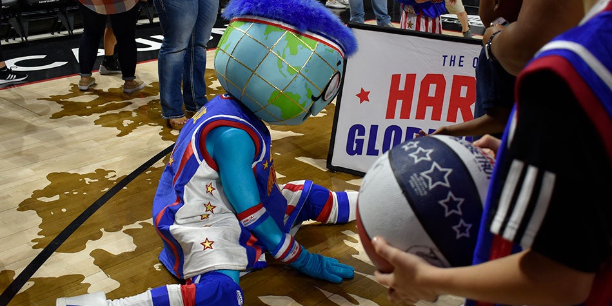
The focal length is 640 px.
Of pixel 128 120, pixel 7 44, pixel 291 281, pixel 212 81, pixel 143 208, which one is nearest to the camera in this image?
pixel 291 281

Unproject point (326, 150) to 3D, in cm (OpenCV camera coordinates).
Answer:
(14, -1, 423)

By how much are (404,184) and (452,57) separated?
7.94 feet

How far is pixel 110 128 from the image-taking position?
4.61 m

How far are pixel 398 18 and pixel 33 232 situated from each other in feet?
24.9

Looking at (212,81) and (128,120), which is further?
(212,81)

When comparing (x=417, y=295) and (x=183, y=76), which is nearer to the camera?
(x=417, y=295)

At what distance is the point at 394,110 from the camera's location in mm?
3702

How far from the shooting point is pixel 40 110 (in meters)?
4.95

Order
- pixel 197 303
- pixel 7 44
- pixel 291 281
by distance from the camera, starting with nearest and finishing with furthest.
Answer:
pixel 197 303
pixel 291 281
pixel 7 44

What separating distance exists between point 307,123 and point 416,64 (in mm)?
1291

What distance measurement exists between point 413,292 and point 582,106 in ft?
1.42

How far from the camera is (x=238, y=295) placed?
2408mm

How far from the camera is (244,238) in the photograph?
8.60ft

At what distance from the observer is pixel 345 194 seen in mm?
3255

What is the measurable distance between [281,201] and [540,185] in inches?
80.1

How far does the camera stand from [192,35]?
463 cm

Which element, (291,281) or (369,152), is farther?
(369,152)

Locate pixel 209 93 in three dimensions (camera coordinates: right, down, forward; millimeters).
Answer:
(-816, -506, 5398)

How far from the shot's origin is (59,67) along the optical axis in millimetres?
6250

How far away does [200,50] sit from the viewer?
466 centimetres

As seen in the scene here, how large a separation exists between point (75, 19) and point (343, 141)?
5.56 m

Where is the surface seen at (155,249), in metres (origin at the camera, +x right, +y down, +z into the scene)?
(-0.72, 0.46, 3.01)
